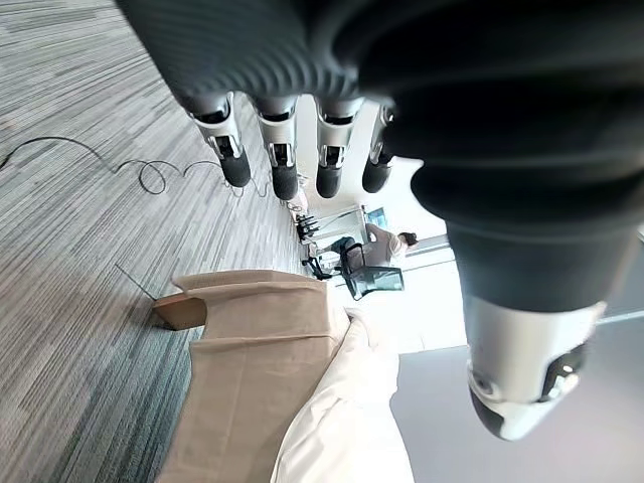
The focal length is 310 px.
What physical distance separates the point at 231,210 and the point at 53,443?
3.851ft

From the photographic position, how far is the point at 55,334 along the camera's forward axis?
0.627 m

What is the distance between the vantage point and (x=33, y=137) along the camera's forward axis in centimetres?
67.4

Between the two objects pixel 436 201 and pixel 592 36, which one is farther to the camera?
pixel 436 201

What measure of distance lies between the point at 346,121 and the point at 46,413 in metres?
0.777

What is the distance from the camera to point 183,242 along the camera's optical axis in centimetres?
112.1

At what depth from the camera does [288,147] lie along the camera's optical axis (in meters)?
0.166

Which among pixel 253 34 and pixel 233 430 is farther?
pixel 233 430

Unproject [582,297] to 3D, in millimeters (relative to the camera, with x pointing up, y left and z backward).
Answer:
(-8, -53, -66)

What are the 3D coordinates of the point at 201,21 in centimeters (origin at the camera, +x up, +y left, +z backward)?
(4.8, 2.6, -6.4)

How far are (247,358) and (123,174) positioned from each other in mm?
674

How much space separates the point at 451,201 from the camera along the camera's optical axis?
0.069 metres

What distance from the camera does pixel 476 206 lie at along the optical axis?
0.215 feet

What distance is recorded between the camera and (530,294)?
7.0cm

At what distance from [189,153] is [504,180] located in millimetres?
1471

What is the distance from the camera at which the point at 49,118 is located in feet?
2.368

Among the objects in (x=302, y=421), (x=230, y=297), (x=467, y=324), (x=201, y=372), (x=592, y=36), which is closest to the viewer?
(x=592, y=36)

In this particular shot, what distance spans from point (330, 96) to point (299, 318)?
646mm

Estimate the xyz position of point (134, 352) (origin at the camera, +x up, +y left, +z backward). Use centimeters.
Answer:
(-23.3, 48.7, -79.2)

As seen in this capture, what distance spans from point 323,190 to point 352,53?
139 millimetres

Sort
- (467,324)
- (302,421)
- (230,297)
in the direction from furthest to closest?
(230,297) > (302,421) > (467,324)

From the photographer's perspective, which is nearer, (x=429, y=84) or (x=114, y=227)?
(x=429, y=84)

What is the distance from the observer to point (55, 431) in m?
0.594
